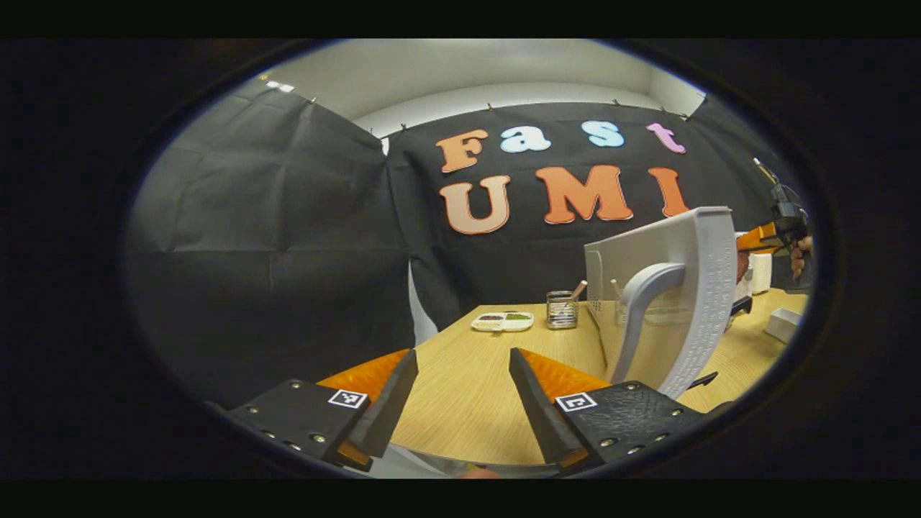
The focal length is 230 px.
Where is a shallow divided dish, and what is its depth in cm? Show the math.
Position in the image: (502, 320)
Opposite edges: (471, 321), (533, 321)
Apparent size = 533 - 471 = 62 px
Actual size ≈ 17.3 cm
Distance from the camera = focal length × actual size / apparent size = 230 × 17.3 / 62 = 64.2 cm
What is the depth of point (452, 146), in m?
1.165
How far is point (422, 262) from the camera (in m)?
1.139
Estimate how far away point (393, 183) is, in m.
1.231
